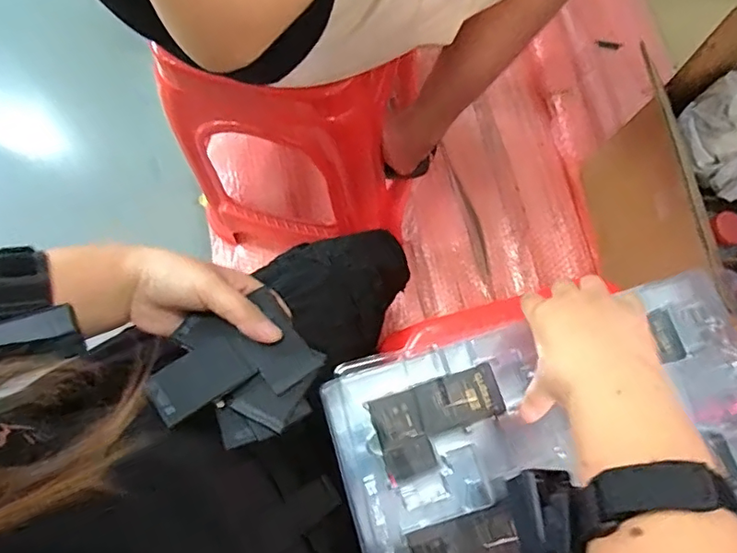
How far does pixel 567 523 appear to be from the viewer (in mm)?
265

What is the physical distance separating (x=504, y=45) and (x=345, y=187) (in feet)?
0.997

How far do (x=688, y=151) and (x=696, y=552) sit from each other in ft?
2.421

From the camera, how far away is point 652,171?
85.3cm

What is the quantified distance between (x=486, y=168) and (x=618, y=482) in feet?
3.156

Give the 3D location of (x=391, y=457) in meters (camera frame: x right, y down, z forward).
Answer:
(0.018, 0.142, 0.425)

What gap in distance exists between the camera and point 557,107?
113.4 centimetres

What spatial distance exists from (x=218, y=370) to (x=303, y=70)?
1.214 feet

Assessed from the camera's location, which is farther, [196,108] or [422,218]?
[422,218]

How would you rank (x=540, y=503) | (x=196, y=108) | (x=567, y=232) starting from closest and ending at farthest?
(x=540, y=503)
(x=196, y=108)
(x=567, y=232)

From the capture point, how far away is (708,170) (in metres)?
0.785

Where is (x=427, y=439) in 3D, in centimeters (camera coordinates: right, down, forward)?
(4.7, 12.8, 42.8)

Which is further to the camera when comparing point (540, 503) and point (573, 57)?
point (573, 57)

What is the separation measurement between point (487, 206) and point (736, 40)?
19.20 inches

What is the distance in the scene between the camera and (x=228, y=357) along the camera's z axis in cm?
36.7

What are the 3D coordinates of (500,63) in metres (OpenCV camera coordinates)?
(0.186, -0.300, 0.762)

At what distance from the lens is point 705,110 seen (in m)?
0.785

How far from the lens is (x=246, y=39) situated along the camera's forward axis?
1.323 ft

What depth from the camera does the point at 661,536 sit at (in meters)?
0.221

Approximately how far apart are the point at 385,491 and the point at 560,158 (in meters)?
0.886

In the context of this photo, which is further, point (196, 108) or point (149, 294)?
point (196, 108)

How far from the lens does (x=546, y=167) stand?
3.659 ft

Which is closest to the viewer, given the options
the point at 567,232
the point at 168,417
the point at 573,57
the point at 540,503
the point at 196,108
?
the point at 540,503
